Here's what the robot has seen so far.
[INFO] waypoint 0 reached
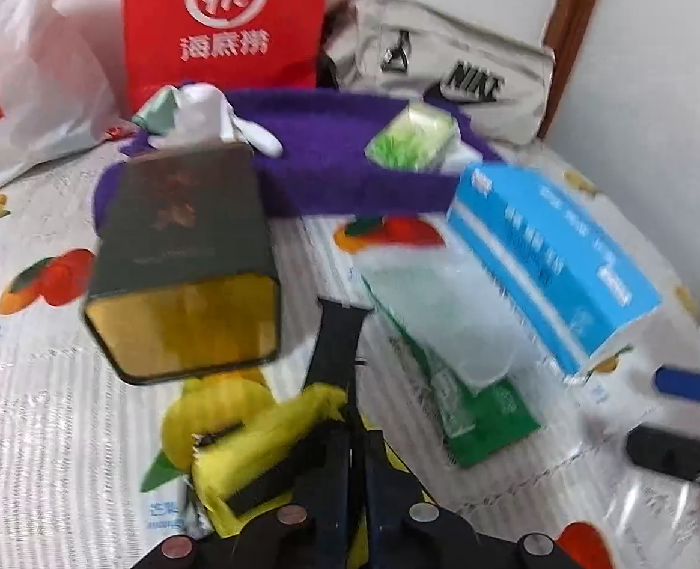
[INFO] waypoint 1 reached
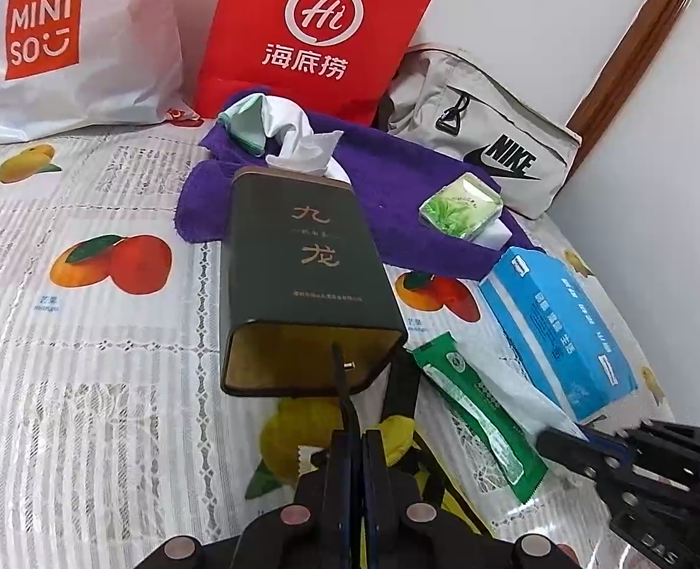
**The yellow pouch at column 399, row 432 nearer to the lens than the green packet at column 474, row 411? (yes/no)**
Yes

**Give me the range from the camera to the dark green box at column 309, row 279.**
~0.159 meters

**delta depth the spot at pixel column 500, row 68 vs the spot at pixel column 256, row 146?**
~0.227 meters

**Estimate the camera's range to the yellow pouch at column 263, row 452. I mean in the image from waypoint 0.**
~0.111 meters

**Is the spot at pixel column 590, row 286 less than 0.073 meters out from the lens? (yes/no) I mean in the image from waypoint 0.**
No

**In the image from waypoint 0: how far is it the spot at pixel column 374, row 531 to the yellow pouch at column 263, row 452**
~0.057 meters

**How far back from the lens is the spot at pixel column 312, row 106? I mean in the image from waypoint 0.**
~0.391 meters

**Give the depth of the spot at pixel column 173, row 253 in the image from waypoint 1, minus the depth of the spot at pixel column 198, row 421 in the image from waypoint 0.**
0.077 meters

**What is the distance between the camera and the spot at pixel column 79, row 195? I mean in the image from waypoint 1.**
~0.226 meters

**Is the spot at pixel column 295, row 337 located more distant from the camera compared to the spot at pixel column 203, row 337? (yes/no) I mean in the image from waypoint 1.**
No

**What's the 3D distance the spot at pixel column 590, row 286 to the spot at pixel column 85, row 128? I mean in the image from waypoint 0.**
~0.459 meters

